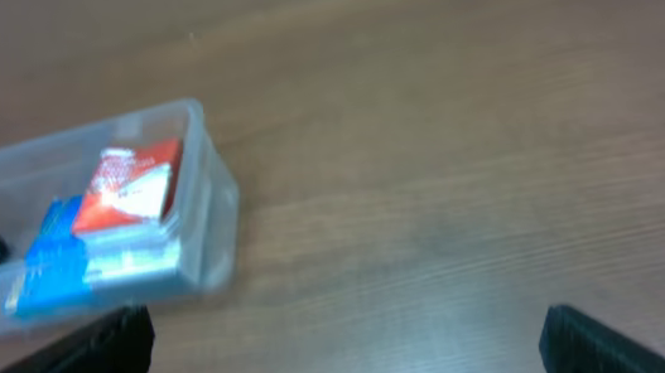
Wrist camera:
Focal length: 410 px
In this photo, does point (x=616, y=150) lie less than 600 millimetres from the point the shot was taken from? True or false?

True.

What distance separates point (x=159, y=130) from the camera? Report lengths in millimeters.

352 millimetres.

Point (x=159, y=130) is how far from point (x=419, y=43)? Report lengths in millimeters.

295 millimetres.

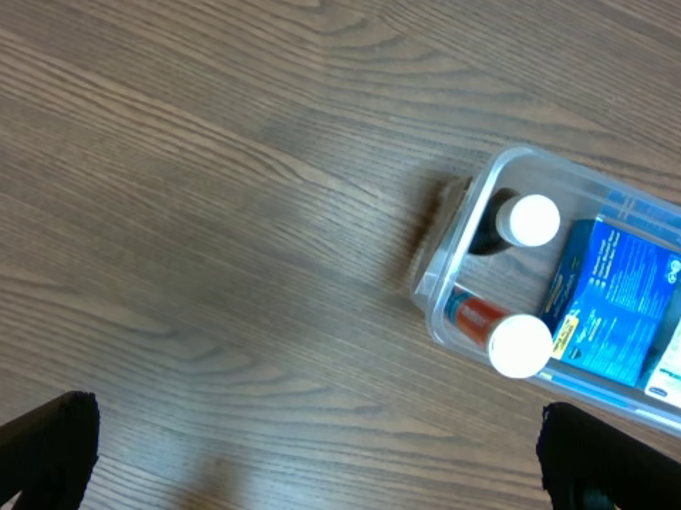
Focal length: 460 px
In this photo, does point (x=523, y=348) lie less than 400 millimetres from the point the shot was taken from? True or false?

True.

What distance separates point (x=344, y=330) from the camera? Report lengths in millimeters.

378 millimetres.

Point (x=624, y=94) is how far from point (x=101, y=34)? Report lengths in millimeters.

420 millimetres.

